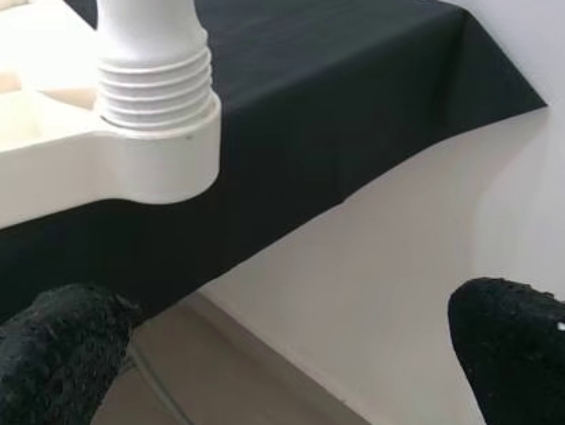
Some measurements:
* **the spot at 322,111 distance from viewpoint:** 38 cm
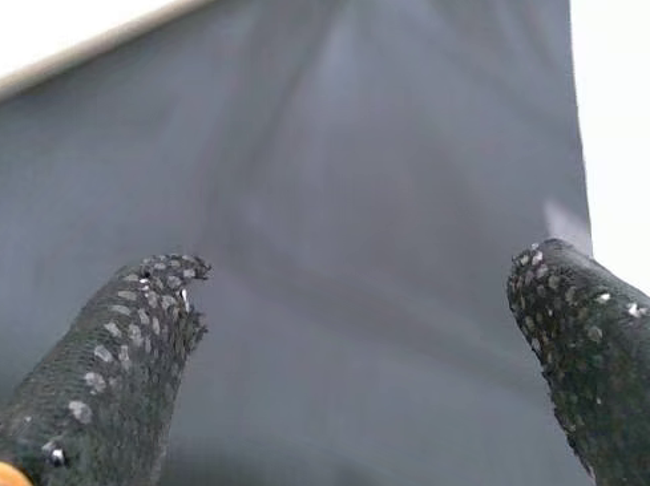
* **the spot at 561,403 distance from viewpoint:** 8 cm
